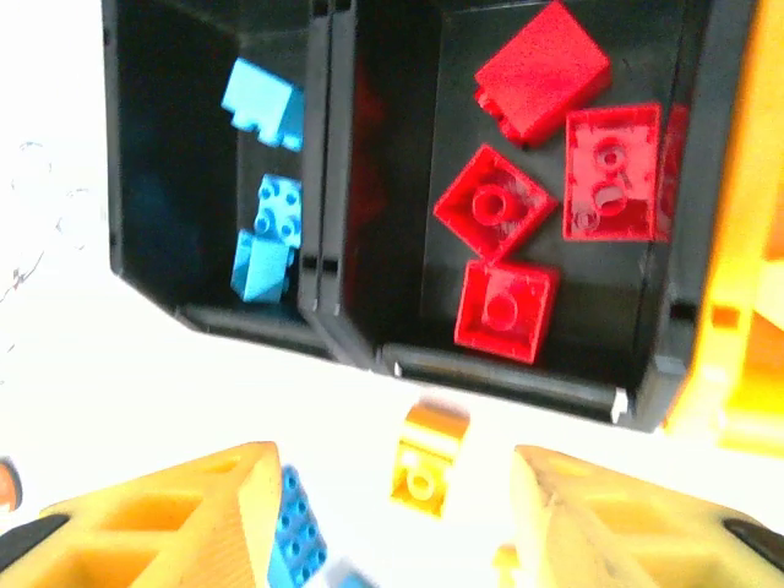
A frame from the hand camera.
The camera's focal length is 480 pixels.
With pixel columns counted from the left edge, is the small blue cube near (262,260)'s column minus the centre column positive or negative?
negative
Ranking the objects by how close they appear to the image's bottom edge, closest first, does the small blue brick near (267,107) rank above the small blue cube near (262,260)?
no
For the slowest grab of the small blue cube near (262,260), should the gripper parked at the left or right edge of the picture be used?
right
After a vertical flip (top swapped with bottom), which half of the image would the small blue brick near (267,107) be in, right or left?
left
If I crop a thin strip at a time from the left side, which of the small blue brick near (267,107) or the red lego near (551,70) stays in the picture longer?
the red lego
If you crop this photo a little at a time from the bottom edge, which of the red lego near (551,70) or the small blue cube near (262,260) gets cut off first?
the small blue cube
